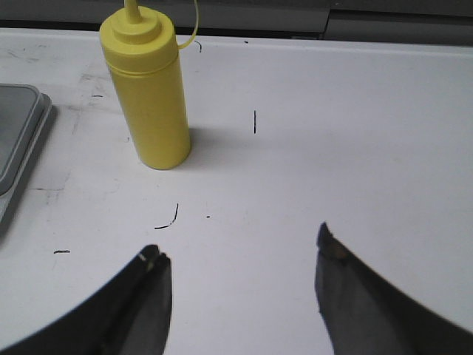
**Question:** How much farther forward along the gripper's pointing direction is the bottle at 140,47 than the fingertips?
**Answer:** 7.9 inches

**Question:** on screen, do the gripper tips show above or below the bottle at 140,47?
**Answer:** Below

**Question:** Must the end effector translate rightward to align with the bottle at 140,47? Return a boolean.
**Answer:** False

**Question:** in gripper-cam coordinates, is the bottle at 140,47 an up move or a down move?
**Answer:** Up

